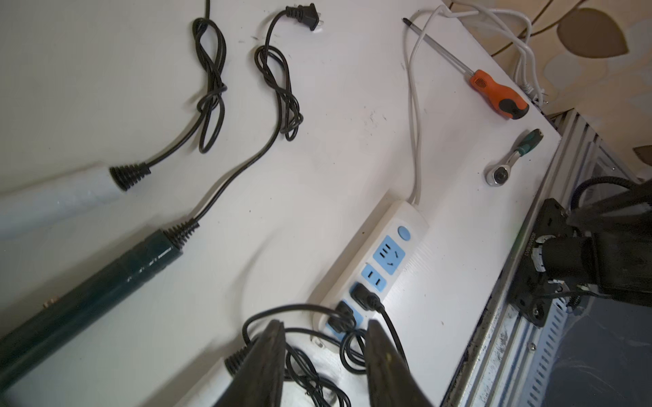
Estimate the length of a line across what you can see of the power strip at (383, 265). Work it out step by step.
Real size ≈ 5.6 cm
Edges: (359, 250), (398, 275)
Apparent size = √((398 − 359)² + (275 − 250)²) = 46 px
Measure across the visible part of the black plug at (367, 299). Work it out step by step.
Real size ≈ 3.7 cm
Edges: (353, 288), (381, 310)
Apparent size = √((381 − 353)² + (310 − 288)²) = 36 px
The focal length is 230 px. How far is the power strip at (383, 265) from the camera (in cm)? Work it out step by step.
Depth = focal length × real size ÷ apparent size = 230 × 5.6 ÷ 46 = 28.0 cm
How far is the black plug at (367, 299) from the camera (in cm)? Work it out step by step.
Depth = focal length × real size ÷ apparent size = 230 × 3.7 ÷ 36 = 23.6 cm
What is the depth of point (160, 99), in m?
0.263
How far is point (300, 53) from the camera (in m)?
0.321
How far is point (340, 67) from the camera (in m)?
0.335
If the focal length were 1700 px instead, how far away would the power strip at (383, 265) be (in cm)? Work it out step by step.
Depth = focal length × real size ÷ apparent size = 1700 × 5.6 ÷ 46 = 207.0 cm
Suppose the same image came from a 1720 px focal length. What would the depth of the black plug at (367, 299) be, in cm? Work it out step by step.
Depth = focal length × real size ÷ apparent size = 1720 × 3.7 ÷ 36 = 176.8 cm
